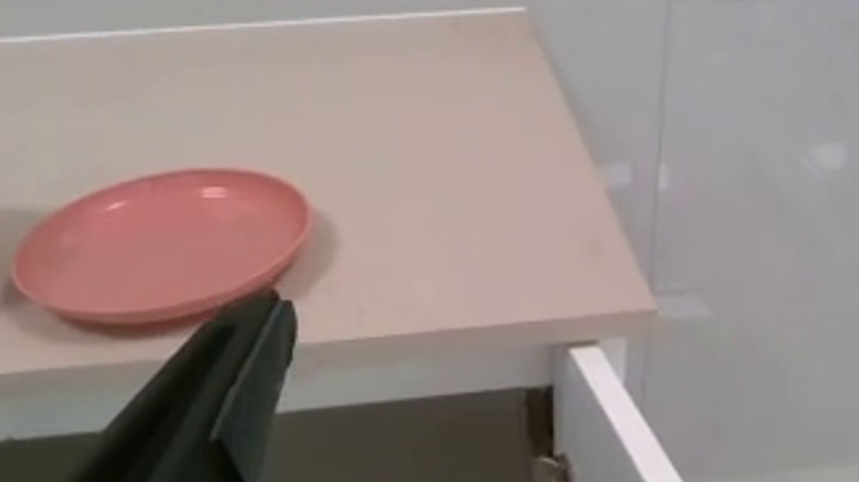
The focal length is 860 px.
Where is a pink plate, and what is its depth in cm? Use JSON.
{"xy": [175, 241], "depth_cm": 55.2}
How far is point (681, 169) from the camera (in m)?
1.13
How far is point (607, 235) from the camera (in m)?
0.54
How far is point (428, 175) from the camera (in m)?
0.61
